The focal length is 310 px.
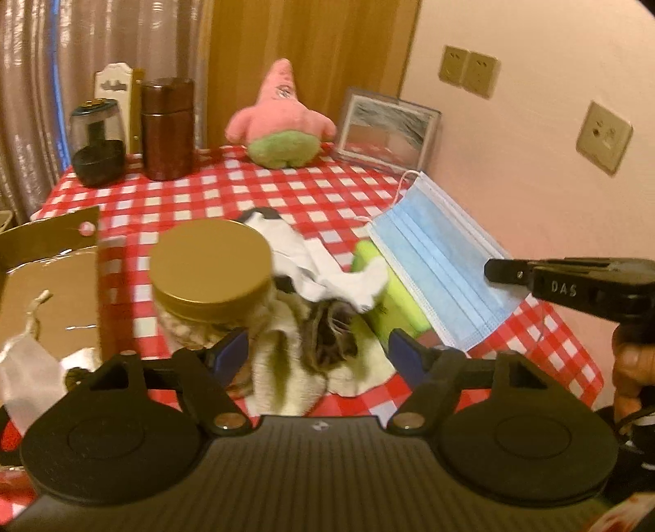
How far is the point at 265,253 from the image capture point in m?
0.22

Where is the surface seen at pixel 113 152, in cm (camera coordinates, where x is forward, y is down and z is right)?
(47.5, -21.1, -40.8)

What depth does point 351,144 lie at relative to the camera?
2.191 feet

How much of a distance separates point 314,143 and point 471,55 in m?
0.41

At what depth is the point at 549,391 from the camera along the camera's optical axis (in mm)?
57

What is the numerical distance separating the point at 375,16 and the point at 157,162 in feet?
2.02

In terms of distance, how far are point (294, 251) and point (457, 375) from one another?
0.27 m

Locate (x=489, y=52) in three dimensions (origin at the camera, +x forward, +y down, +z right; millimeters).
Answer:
(444, -419, 342)

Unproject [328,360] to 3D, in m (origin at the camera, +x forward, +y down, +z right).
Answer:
(0.253, 0.087, 0.006)

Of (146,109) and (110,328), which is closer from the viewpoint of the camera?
(110,328)

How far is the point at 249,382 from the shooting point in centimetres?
25.5

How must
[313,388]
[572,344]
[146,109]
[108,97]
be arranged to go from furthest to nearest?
[108,97] → [146,109] → [572,344] → [313,388]

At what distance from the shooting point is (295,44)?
0.58 m

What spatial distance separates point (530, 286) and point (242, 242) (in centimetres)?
20.8

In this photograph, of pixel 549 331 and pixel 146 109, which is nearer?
pixel 549 331

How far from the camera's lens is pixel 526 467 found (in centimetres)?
3.7

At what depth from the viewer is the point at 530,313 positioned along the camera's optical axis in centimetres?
39.8

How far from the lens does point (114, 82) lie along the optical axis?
0.82 meters

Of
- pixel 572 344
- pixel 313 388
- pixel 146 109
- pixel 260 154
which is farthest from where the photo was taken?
pixel 260 154

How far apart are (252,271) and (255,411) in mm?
142

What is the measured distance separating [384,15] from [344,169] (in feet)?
1.42

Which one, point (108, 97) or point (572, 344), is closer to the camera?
point (572, 344)

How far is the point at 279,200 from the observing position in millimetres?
530
